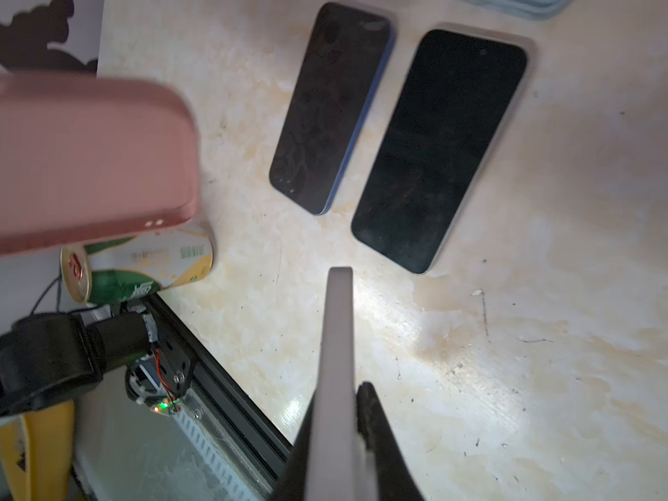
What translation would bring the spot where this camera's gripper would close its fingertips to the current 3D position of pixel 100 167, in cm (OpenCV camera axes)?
(-8.3, -7.3, 0.2)

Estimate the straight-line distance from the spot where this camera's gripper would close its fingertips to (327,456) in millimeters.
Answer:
45

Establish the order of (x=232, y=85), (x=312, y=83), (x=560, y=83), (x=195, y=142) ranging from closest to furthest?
(x=195, y=142) < (x=560, y=83) < (x=312, y=83) < (x=232, y=85)

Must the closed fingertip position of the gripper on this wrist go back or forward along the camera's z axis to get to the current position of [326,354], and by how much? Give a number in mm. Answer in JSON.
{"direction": "back", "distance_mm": 34}

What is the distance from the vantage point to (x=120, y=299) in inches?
10.27

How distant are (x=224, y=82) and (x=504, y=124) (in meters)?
0.265

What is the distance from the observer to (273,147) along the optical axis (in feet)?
0.870

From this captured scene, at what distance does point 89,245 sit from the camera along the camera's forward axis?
235 millimetres

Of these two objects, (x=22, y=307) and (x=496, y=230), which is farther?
(x=22, y=307)

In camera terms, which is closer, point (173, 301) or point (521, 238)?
point (521, 238)

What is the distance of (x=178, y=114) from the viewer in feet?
0.300

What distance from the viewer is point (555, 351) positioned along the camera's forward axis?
172mm

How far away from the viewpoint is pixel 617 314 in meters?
0.155

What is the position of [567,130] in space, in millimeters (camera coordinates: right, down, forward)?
(135, -65, 154)

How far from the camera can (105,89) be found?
80 mm

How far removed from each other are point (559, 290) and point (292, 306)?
0.696 ft

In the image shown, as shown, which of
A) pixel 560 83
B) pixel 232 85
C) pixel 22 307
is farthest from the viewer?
pixel 22 307

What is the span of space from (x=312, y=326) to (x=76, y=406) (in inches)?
25.29

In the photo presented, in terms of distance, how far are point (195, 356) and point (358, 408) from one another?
1.152ft

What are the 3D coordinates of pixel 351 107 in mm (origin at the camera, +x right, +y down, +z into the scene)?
(14, -102, 210)

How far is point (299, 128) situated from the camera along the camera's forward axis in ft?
0.781

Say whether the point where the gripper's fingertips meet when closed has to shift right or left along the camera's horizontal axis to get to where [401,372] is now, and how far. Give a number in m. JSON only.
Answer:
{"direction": "right", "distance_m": 0.052}

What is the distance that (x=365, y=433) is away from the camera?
7.1 cm

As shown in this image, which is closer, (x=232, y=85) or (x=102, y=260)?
(x=102, y=260)

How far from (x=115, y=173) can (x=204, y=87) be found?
0.252 metres

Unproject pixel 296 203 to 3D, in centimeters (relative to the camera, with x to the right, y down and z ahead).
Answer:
(-3.3, -4.0, 25.1)

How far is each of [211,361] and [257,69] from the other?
31.3cm
